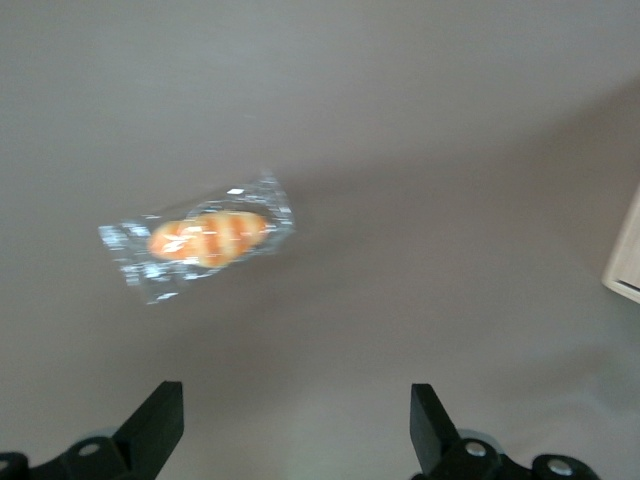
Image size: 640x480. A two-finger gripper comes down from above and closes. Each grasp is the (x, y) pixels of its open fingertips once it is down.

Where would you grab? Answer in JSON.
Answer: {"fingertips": [[204, 203], [222, 271]]}

